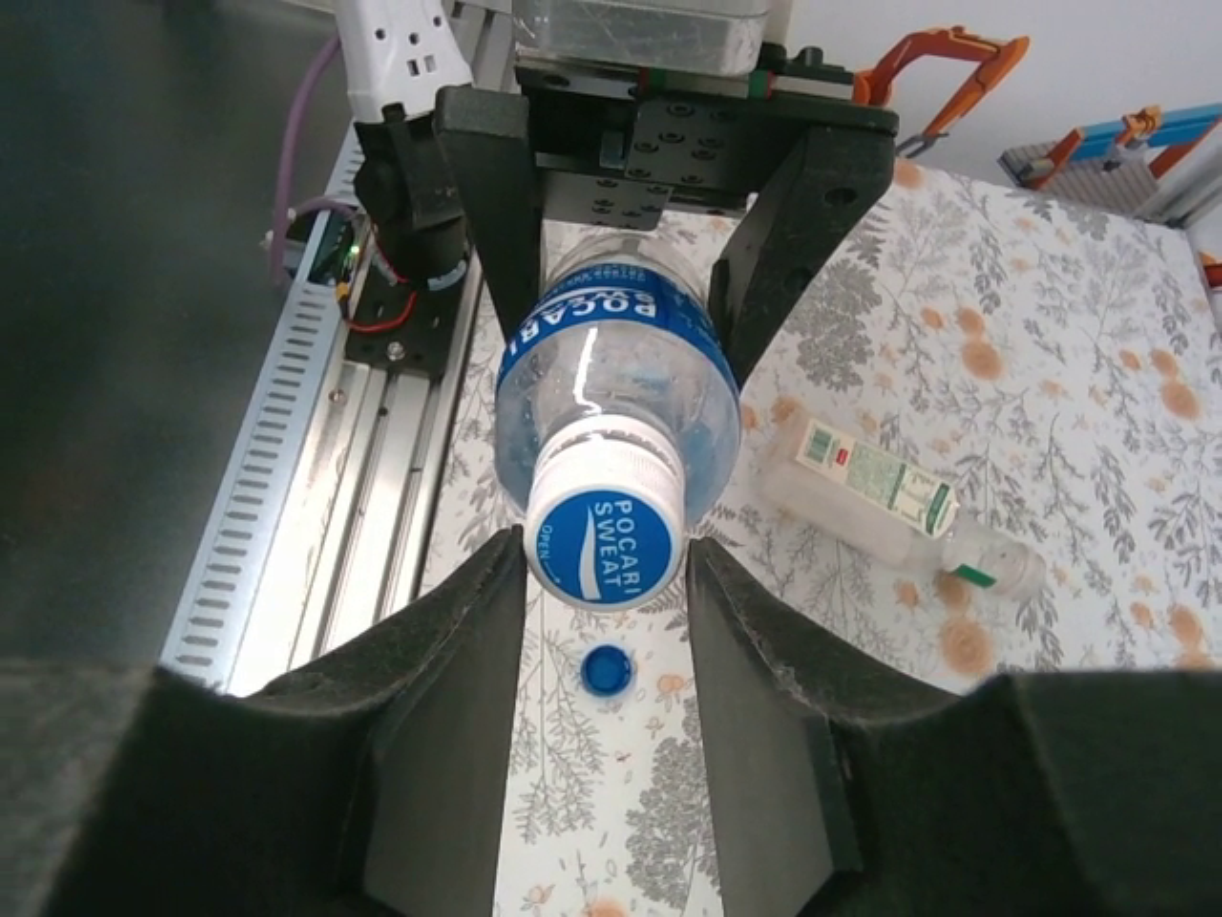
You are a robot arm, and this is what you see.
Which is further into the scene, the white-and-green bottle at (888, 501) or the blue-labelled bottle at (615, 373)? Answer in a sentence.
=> Comparing how far the white-and-green bottle at (888, 501) and the blue-labelled bottle at (615, 373) are from the camera, the farther is the white-and-green bottle.
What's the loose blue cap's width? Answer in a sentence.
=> A gripper closing on the loose blue cap needs an opening of about 3.5 cm.
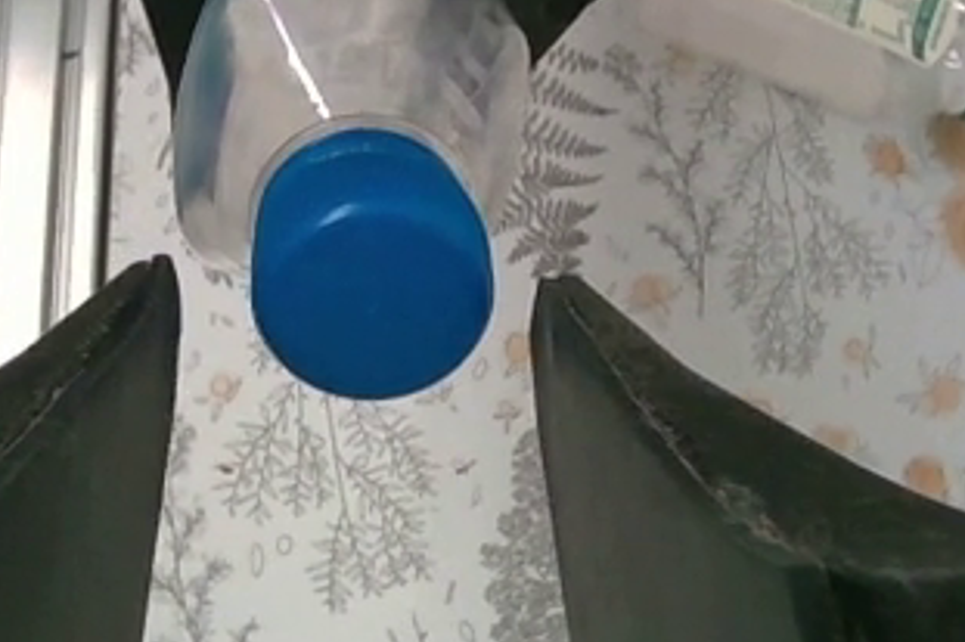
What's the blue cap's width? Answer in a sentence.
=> A gripper closing on the blue cap needs an opening of about 3.0 cm.
